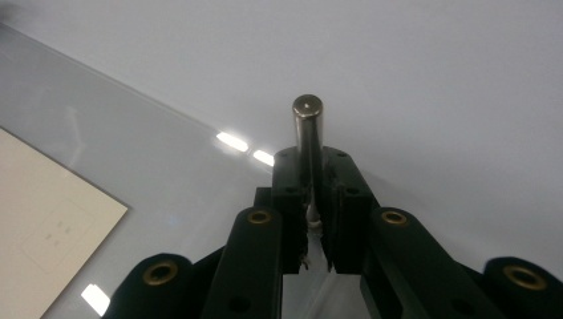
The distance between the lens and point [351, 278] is 4.0 in.
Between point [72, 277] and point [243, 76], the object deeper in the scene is point [243, 76].
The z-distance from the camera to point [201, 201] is 5.0 in.
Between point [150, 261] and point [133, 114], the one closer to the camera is point [150, 261].
